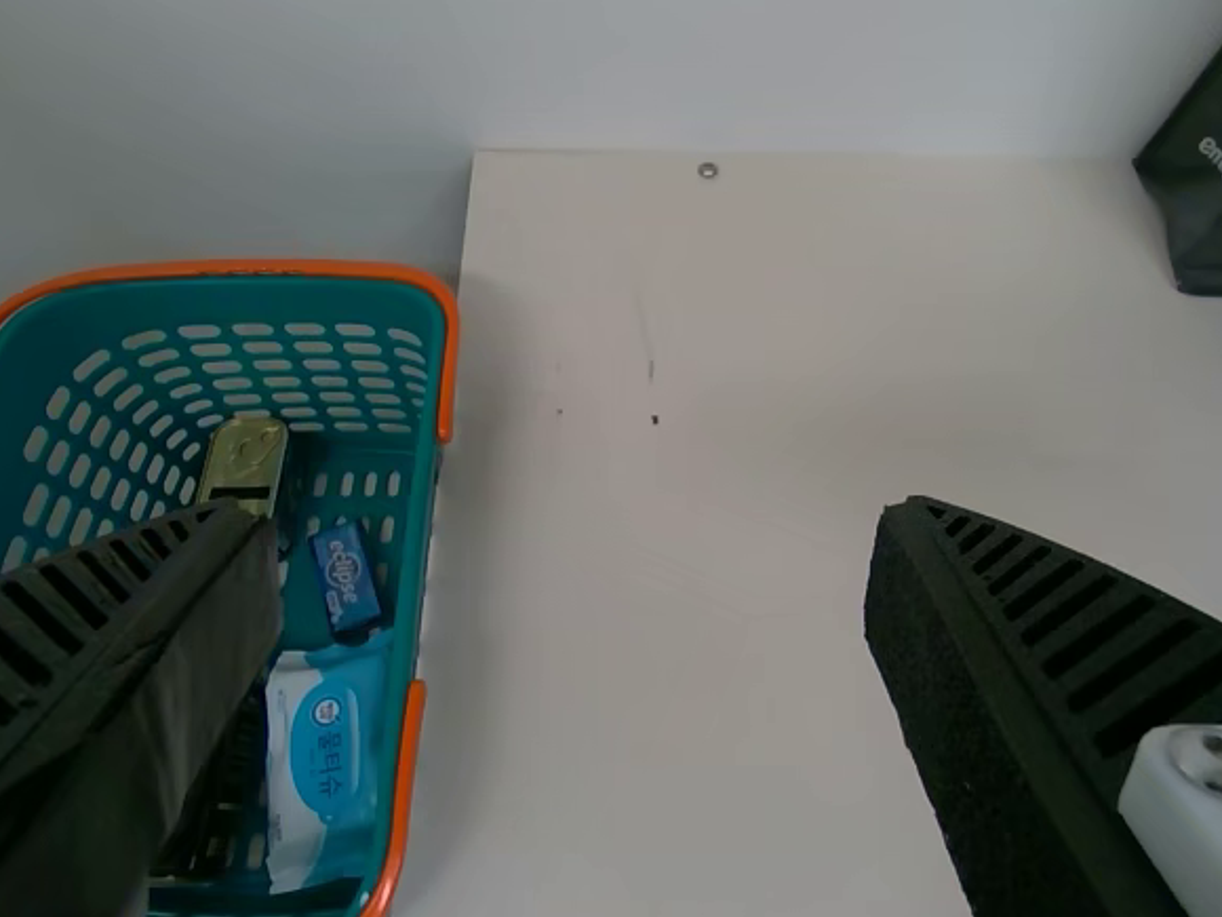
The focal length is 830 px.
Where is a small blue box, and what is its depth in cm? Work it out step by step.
Location: (342, 561)
Endpoints: (332, 527), (361, 639)
Apparent size = sqrt((361 - 332)^2 + (639 - 527)^2) = 116 px
True size ≈ 8.4 cm
Distance = focal length * true size / apparent size = 830 * 8.4 / 116 = 60.1 cm
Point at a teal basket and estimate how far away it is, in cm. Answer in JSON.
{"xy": [104, 376], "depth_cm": 51.8}
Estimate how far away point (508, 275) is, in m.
0.55
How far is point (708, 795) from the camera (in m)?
0.41
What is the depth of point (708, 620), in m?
0.45
